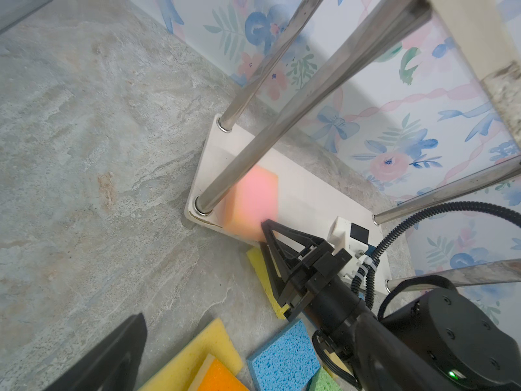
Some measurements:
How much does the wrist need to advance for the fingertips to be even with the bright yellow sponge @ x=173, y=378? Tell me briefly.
Looks like 2.9 inches.

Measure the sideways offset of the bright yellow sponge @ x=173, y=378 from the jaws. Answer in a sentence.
I'd say 3.4 inches left.

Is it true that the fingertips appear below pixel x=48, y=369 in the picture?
No.

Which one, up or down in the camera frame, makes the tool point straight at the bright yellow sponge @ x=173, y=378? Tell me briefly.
Down from the camera's view.

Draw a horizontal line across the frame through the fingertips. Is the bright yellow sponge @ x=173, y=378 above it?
No.

